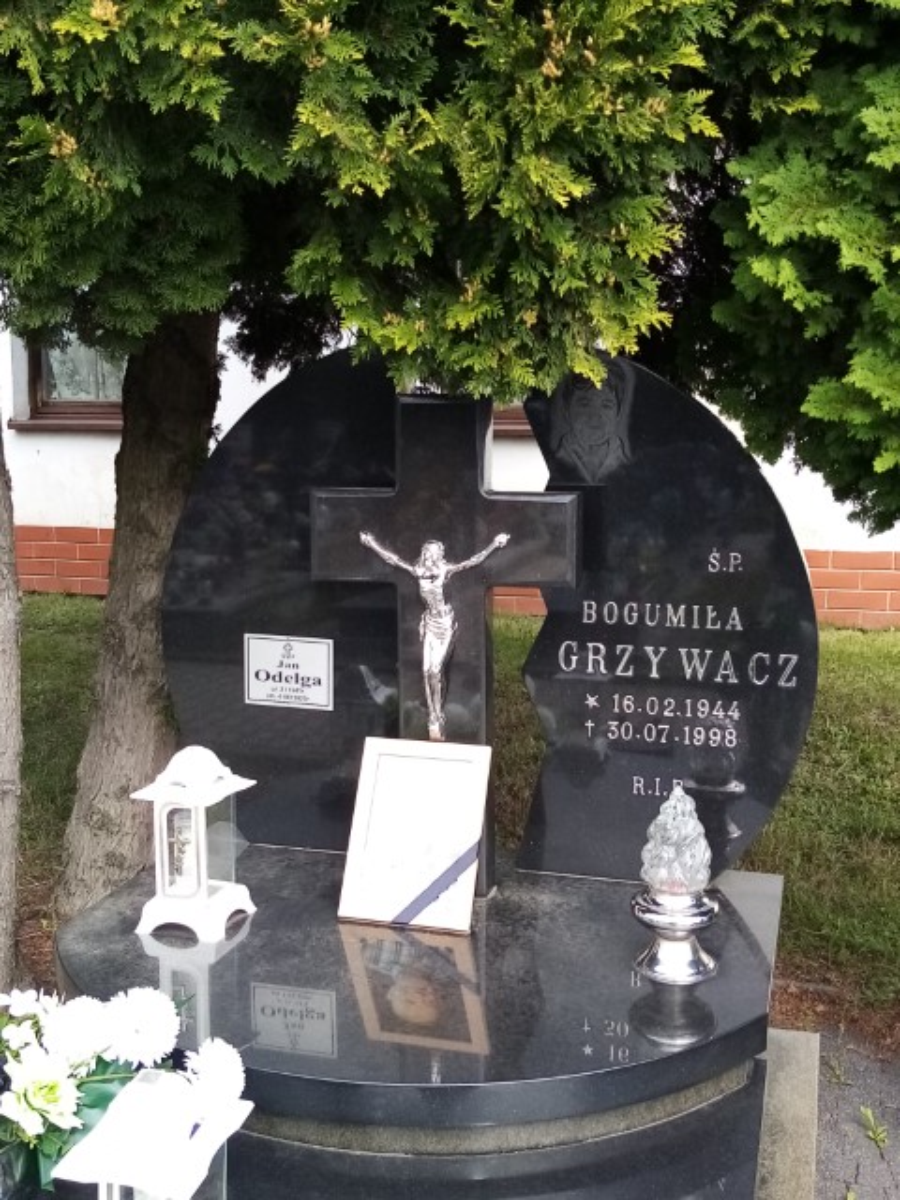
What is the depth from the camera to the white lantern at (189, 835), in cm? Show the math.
Opposite edges: (199, 746), (200, 943)
Physical span across the line of sight ≈ 33.8 cm
Span in the image = sqrt((200 - 199)^2 + (943 - 746)^2) = 197 px
Focal length ≈ 900 px
Distance = focal length * physical span / span in the image = 900 * 33.8 / 197 = 154.4 cm
